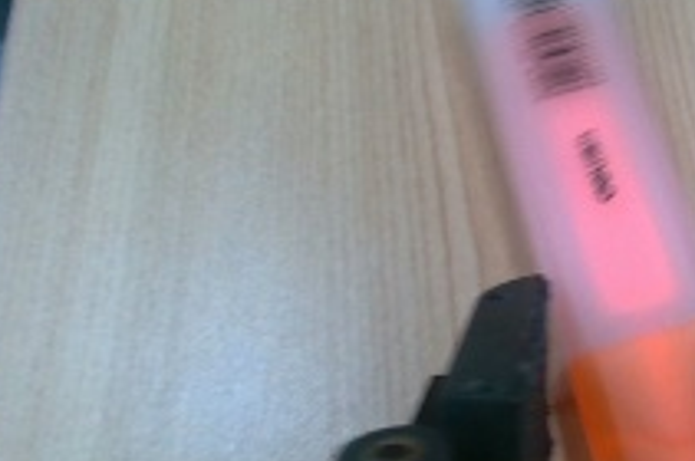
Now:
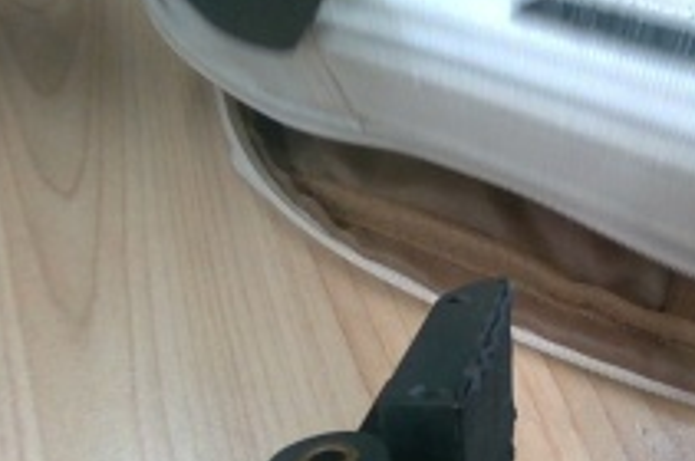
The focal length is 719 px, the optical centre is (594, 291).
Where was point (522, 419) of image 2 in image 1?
out of view
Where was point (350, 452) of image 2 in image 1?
on the gripper
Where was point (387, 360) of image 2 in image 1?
out of view
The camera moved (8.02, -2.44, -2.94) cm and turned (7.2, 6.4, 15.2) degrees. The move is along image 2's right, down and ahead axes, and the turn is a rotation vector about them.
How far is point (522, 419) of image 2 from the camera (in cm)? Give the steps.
Same point in image 1: out of view, so can't triangulate
Estimated depth ≈ 14.9 cm
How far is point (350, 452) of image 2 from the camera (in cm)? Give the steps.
Same point in image 1: it moves with the camera, so can't triangulate
Estimated depth ≈ 6.7 cm
